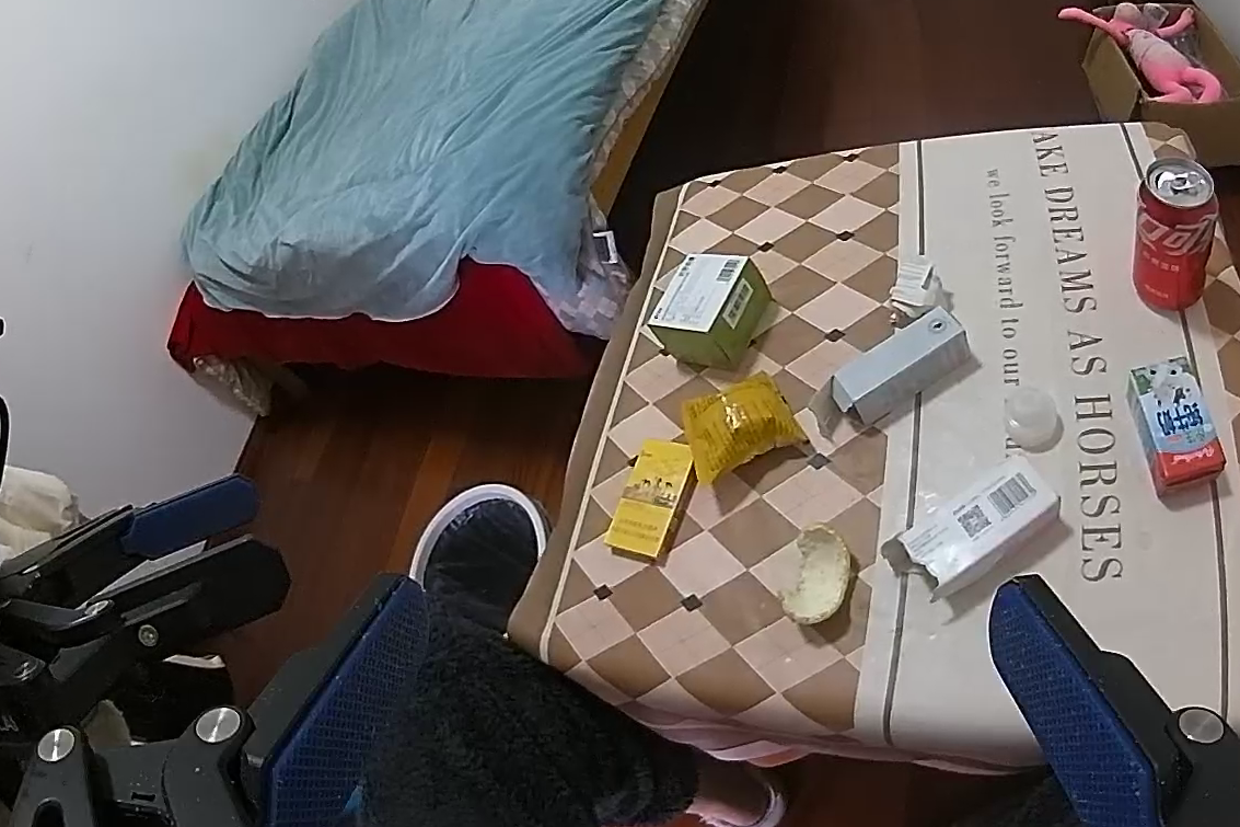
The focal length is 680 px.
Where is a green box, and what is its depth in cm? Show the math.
Location: (709, 311)
Edge pixels: (683, 361), (735, 257)
Span in the image = √((735 - 683)² + (361 - 257)²) = 116 px
True span ≈ 10.4 cm
Distance = focal length · true span / span in the image = 680 · 10.4 / 116 = 61.0 cm
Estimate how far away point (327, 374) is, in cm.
185.9
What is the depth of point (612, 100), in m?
0.973
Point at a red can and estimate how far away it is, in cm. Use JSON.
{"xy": [1178, 197], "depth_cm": 37.1}
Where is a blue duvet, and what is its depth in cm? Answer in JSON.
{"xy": [436, 134], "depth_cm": 98.6}
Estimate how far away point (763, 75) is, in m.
1.727
